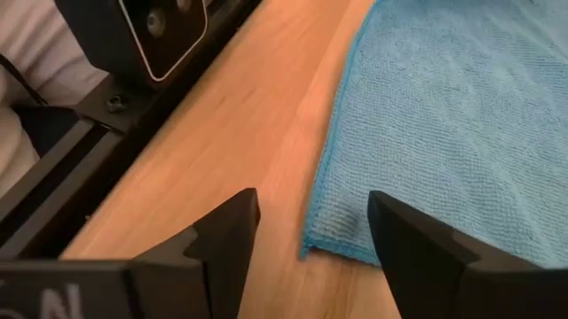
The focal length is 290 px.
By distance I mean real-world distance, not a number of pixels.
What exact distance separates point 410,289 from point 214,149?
0.089m

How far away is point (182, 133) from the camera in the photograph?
4.97 inches

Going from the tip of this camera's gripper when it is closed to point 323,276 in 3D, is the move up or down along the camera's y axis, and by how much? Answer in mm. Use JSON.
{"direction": "down", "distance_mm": 24}

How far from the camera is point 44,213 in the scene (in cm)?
9.1

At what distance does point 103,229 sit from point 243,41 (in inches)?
4.50

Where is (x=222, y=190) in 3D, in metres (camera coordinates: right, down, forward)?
(-0.026, 0.012, 0.116)

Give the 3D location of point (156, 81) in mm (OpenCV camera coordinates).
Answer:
(-51, -31, 114)

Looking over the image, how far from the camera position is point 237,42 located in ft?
0.514

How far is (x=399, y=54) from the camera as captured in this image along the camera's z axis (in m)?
0.164

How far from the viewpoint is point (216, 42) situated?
147 mm

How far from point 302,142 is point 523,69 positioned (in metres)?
0.144

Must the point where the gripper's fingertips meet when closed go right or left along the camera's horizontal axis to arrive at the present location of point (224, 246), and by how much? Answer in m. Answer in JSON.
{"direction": "left", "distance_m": 0.026}

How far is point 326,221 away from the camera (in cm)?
11.1

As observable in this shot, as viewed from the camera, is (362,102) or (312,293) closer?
(312,293)

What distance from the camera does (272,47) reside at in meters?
0.158

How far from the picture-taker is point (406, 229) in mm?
78

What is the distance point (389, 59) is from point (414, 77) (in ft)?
0.056

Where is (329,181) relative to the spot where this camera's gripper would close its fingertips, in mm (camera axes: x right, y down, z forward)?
(8, -10, 12)

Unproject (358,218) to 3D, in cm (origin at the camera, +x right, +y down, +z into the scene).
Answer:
(2.9, 2.3, 11.4)

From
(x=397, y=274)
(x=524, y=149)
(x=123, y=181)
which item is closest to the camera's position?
(x=397, y=274)

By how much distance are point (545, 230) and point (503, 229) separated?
19 millimetres

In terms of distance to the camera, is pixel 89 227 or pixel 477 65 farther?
pixel 477 65

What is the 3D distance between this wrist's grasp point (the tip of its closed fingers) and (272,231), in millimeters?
18

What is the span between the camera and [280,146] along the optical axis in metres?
0.129

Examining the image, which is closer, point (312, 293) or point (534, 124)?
point (312, 293)

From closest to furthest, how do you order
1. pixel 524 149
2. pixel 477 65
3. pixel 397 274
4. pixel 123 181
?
pixel 397 274 → pixel 123 181 → pixel 524 149 → pixel 477 65

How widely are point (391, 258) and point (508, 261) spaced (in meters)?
0.032
